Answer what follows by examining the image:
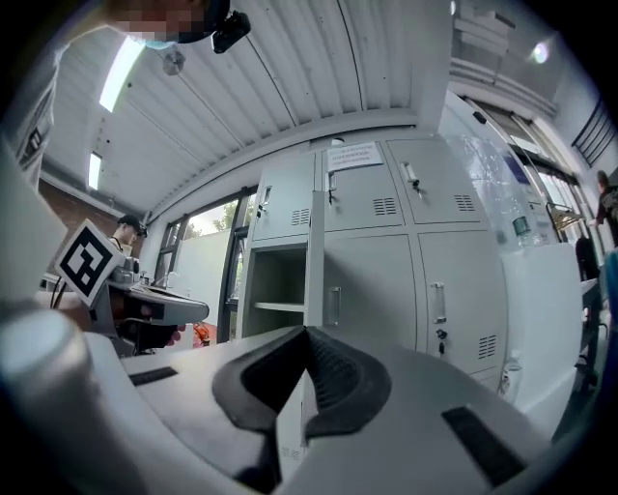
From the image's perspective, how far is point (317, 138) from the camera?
51.62 inches

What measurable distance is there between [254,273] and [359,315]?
41.4 centimetres

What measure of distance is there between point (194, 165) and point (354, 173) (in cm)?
233.4

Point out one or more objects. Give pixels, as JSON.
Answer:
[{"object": "door", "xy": [316, 260]}]

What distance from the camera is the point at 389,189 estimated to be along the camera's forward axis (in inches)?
17.04

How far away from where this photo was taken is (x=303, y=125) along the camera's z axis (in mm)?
1272

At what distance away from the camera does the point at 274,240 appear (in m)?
0.53

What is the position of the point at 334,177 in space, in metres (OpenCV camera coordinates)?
(0.101, -0.285, 0.522)

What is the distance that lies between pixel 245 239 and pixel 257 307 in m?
1.26

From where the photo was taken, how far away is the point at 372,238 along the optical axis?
408mm

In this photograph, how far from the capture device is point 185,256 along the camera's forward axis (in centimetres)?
196.8

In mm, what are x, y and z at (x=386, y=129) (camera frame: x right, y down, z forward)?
(781, -1220, 1097)

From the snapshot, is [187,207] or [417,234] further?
[187,207]

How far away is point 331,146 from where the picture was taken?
1.914 feet

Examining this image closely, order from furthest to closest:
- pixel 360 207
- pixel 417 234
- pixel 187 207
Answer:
pixel 187 207, pixel 360 207, pixel 417 234

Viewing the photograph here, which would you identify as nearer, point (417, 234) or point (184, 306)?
point (184, 306)

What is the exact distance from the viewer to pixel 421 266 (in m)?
0.34

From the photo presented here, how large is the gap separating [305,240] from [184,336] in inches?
64.81
